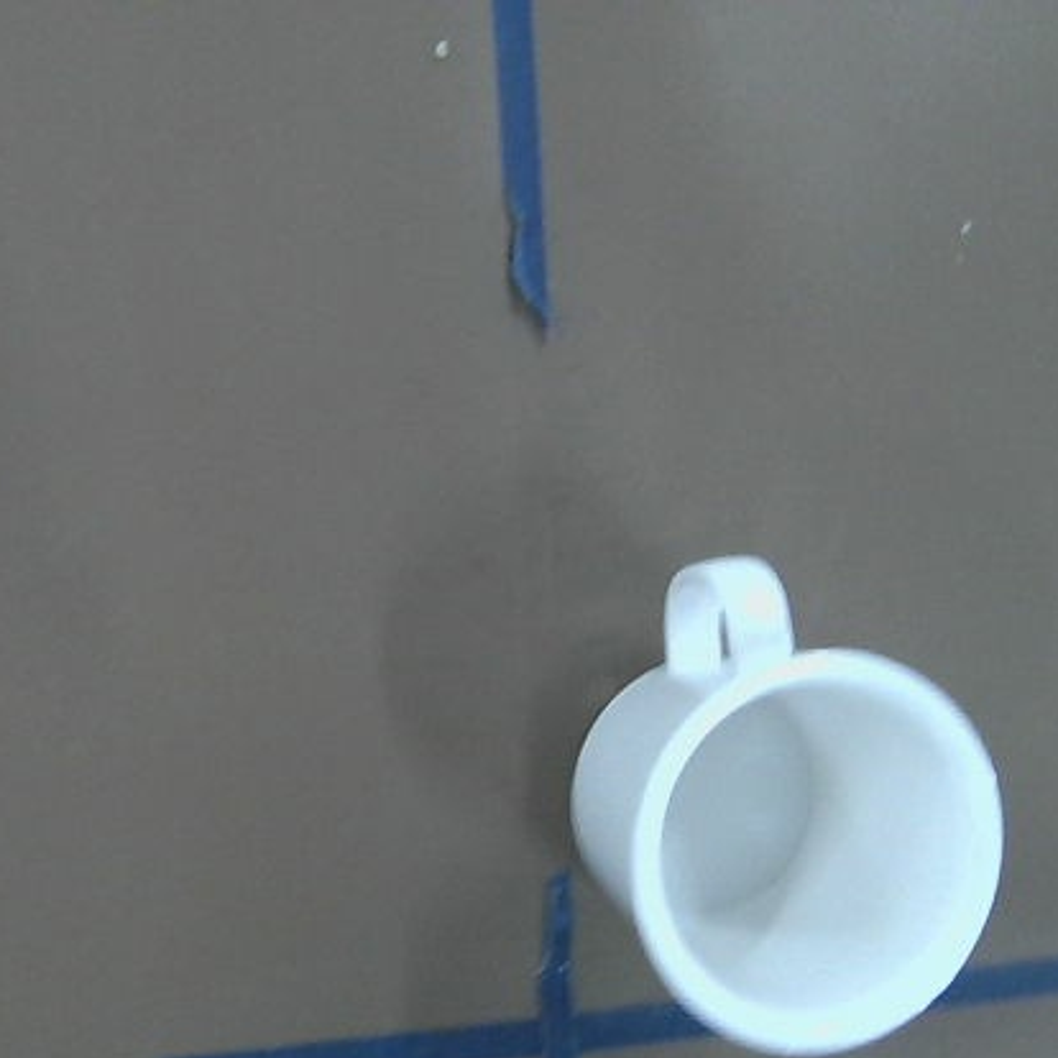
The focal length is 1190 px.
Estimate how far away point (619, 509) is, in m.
0.32
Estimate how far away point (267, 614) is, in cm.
30.4
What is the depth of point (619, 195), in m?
0.32
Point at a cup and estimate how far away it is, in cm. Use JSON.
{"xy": [785, 811], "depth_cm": 30.6}
